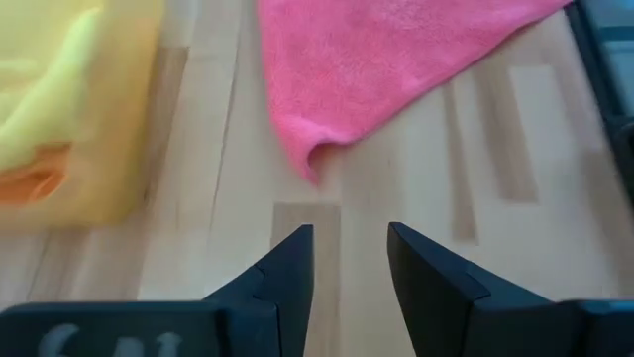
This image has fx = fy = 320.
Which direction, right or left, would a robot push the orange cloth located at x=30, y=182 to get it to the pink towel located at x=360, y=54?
right
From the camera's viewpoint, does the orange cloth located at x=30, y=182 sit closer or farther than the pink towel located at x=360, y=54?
closer
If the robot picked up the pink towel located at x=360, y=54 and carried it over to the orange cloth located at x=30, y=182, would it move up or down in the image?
down
